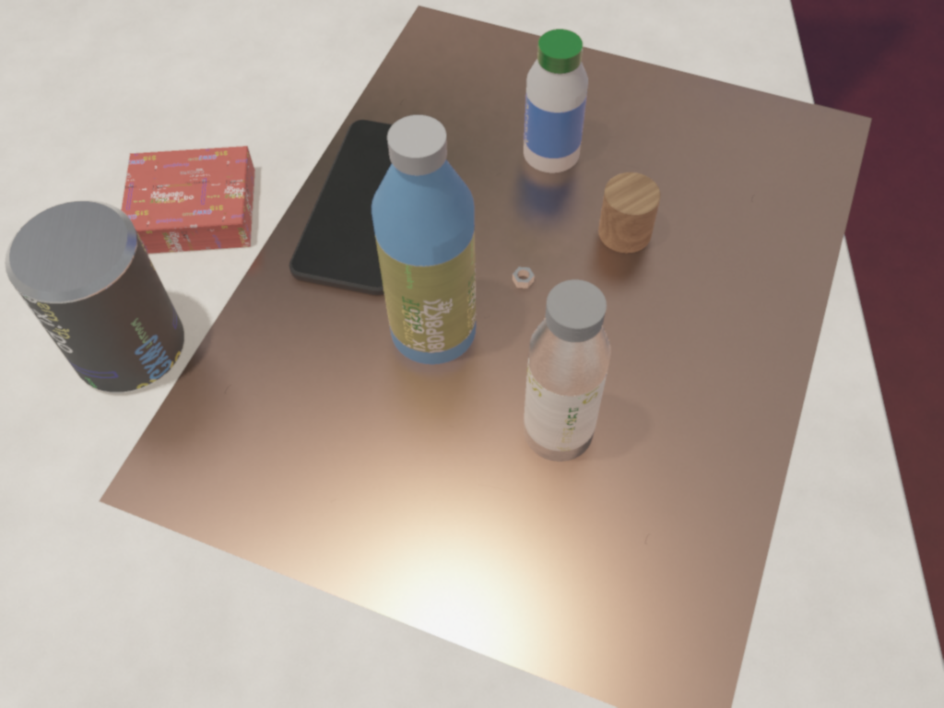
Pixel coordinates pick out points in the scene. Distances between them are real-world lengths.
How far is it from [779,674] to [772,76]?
475 mm

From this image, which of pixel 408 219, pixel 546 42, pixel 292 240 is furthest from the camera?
pixel 292 240

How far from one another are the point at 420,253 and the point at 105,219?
187mm

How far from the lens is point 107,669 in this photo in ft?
1.70

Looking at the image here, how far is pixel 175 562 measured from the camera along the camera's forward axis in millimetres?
548

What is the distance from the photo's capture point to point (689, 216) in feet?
2.23

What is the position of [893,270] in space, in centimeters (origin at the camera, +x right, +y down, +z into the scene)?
(80.3, -15.9, 178.6)

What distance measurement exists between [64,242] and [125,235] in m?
0.03

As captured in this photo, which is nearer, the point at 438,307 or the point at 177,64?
the point at 438,307

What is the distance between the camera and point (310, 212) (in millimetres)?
687

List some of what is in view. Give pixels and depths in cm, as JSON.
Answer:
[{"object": "can", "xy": [97, 294], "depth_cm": 52.2}]

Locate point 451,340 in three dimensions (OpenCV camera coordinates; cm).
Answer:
(-1.3, -0.9, 59.8)

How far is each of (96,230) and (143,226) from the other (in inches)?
4.32

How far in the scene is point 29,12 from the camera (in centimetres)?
81.0

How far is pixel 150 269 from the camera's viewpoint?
562mm

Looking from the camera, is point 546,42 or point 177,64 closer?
point 546,42

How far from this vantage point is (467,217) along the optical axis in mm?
518

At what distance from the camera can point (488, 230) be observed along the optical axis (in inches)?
26.61
